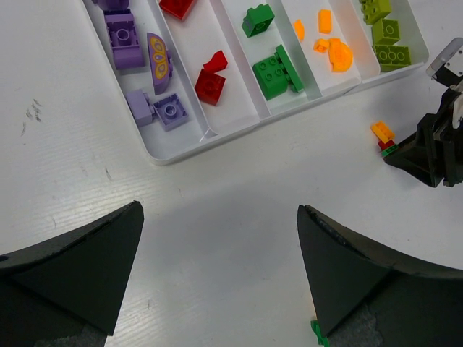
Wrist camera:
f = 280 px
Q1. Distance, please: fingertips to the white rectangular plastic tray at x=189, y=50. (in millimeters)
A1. Estimated at 283 mm.

